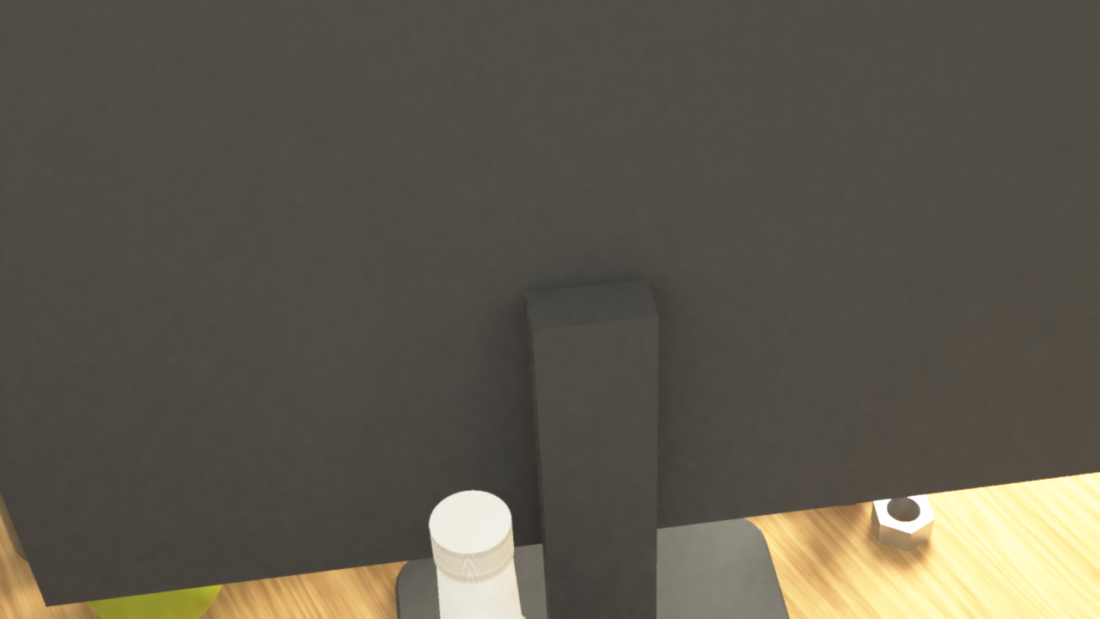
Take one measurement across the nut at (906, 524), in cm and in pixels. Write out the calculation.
True size ~ 3.5 cm
Edges: (874, 528), (933, 521)
Size in pixels = sqrt((933 - 874)**2 + (528 - 521)**2) = 59 px
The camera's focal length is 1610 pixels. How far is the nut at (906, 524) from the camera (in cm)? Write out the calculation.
Distance from the camera = focal length * true size / size in pixels = 1610 * 3.5 / 59 = 95.5 cm
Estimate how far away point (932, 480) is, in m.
0.835
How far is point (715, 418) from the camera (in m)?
0.782
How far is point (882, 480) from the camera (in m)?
0.829
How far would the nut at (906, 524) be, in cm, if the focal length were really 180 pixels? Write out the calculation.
Distance from the camera = focal length * true size / size in pixels = 180 * 3.5 / 59 = 10.7 cm
